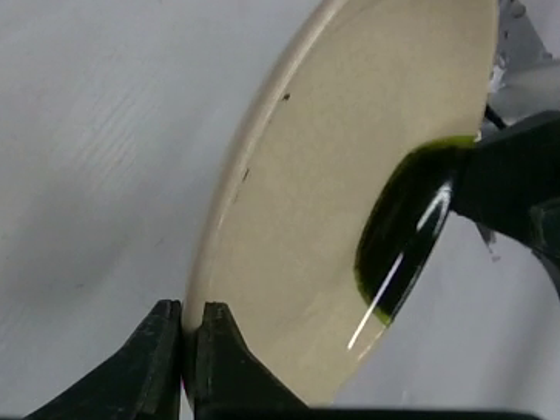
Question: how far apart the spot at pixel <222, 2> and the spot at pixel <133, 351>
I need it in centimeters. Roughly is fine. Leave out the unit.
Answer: 31

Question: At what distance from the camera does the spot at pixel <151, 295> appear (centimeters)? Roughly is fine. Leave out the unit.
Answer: 34

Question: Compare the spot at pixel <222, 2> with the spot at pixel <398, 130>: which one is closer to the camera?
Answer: spot at pixel <398, 130>

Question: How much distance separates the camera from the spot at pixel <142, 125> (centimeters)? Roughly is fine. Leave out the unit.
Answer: 34

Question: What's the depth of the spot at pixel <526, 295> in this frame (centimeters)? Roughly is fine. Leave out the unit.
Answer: 61

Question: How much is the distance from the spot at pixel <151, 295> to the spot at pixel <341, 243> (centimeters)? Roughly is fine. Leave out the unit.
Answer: 17

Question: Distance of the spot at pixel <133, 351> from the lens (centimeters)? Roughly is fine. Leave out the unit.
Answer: 10

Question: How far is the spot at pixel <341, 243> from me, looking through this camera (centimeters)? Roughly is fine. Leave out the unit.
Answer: 21

